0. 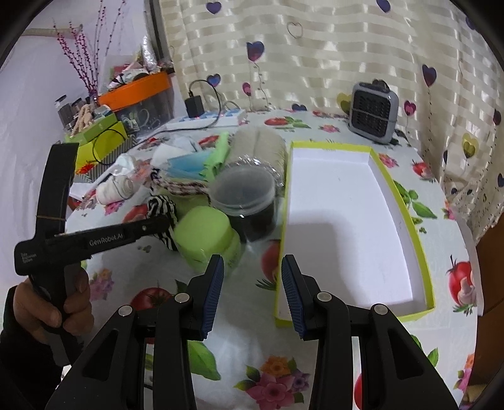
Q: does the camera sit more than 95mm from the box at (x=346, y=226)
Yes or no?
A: yes
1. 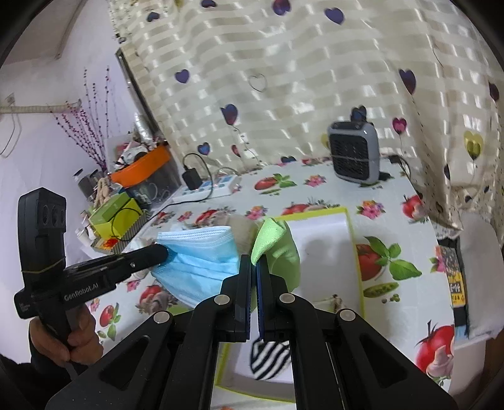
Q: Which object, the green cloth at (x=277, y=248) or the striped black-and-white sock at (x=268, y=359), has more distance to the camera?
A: It would be the striped black-and-white sock.
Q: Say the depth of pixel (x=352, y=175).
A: It's 375mm away.
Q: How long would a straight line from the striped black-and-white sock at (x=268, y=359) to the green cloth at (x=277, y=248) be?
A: It comes to 144mm.
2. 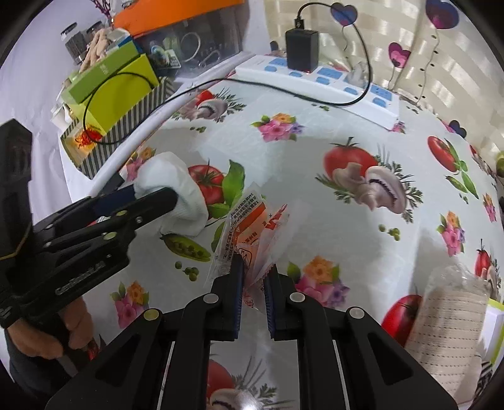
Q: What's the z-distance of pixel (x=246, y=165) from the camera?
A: I'd say 192mm.
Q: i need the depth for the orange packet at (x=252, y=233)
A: About 119mm.
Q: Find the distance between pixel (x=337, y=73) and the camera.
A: 219mm, roughly.
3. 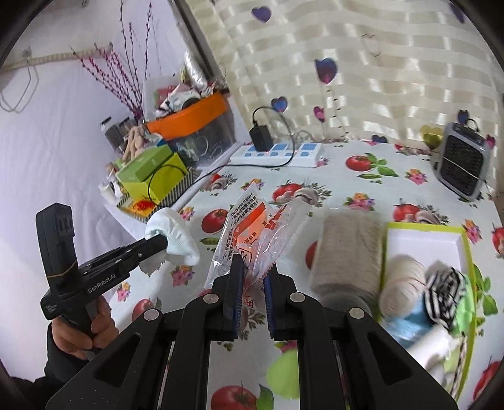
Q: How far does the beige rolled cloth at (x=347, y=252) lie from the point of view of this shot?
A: Its depth is about 191mm.
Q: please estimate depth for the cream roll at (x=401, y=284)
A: Roughly 134mm from the viewpoint.
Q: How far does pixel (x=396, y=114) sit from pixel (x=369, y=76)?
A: Looks like 112mm.
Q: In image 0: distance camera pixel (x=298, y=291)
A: Looks like 82mm.
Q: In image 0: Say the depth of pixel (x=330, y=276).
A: About 176mm from the camera.
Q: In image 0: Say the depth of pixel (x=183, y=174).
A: Estimated at 270mm.
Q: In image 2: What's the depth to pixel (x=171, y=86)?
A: Looks like 286mm.
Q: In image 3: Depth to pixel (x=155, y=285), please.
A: The depth is 339mm.
